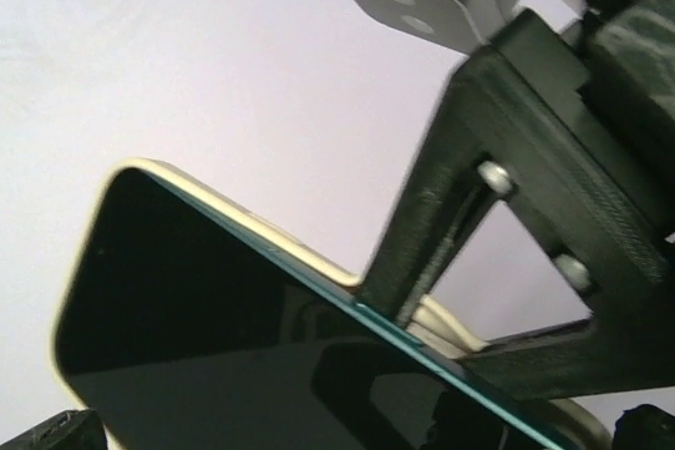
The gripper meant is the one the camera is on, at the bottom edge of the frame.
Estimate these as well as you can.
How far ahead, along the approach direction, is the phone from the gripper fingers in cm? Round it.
2
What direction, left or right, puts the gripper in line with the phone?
left
